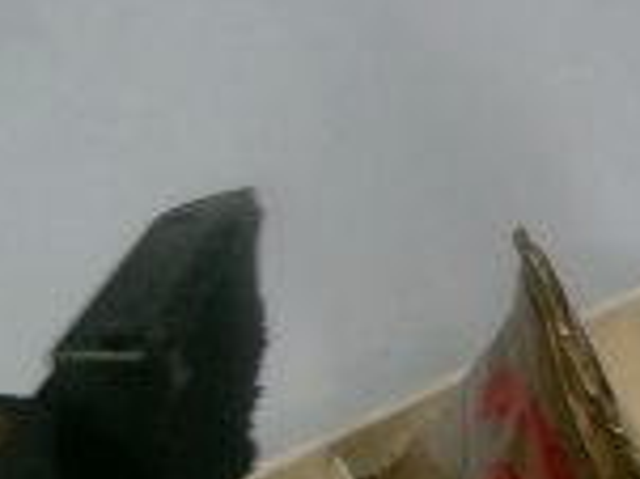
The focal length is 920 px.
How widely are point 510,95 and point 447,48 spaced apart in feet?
0.106

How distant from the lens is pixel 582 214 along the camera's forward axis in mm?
348

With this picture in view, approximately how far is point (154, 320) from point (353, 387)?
0.813 ft

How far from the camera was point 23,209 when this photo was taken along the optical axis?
330 mm

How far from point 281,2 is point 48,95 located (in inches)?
3.84

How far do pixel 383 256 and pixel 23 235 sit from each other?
0.410 ft

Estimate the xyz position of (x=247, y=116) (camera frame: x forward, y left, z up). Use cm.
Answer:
(35.2, 2.6, 4.7)

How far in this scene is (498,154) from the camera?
35.5cm

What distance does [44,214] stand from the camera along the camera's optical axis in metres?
0.330

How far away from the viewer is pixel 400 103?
0.360 meters

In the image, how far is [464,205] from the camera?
34.5cm

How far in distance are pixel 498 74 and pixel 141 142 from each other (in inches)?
5.62

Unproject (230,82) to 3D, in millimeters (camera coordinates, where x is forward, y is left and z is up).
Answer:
(357, 33, 60)

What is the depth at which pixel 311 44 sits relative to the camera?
1.203ft

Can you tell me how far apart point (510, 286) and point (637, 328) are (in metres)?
0.068

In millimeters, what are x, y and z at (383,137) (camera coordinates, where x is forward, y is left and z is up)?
(353, -25, 39)

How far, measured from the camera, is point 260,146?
34.7 centimetres

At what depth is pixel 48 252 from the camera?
325 mm
